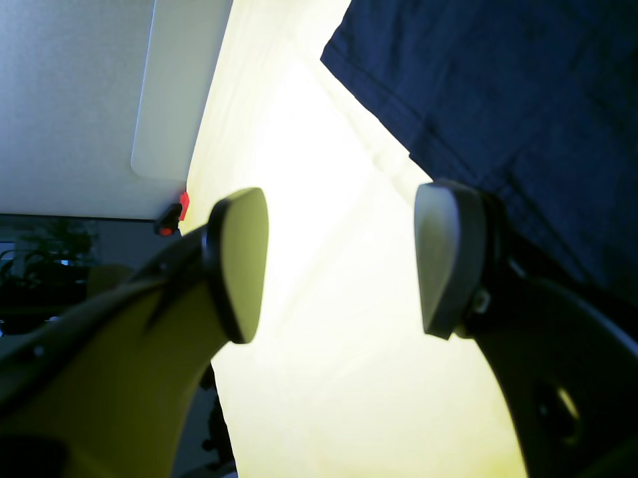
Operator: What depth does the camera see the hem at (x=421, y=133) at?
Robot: 235 millimetres
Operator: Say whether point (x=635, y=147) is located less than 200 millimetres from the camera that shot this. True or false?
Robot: true
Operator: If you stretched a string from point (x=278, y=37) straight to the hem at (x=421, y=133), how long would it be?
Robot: 281 millimetres
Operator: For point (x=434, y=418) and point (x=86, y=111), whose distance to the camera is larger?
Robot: point (x=86, y=111)
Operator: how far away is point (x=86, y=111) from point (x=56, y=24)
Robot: 155 millimetres
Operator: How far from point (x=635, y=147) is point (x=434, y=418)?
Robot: 190 millimetres
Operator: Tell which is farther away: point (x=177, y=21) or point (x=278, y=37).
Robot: point (x=177, y=21)
